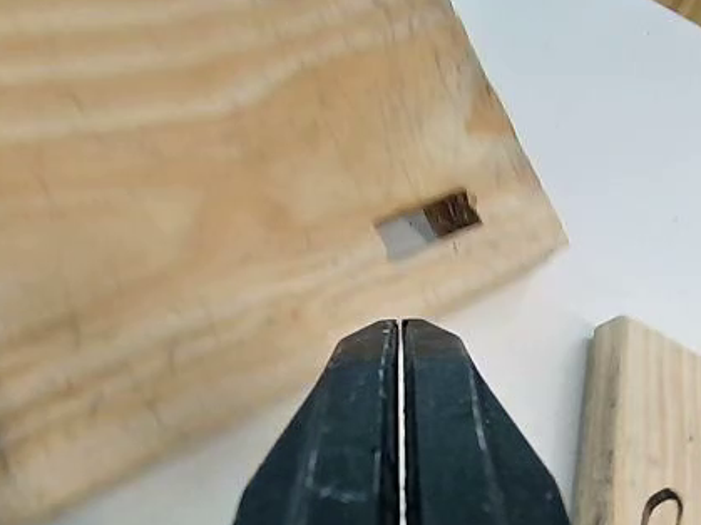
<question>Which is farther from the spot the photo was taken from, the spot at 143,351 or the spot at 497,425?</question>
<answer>the spot at 143,351</answer>
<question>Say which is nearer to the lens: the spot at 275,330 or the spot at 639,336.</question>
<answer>the spot at 275,330</answer>
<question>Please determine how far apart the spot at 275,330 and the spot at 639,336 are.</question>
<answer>12.5 cm</answer>
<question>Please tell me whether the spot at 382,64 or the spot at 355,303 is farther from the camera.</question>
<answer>the spot at 382,64</answer>
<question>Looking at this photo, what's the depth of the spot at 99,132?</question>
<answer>15.3 cm</answer>
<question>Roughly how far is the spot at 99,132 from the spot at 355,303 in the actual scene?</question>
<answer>8.6 cm</answer>
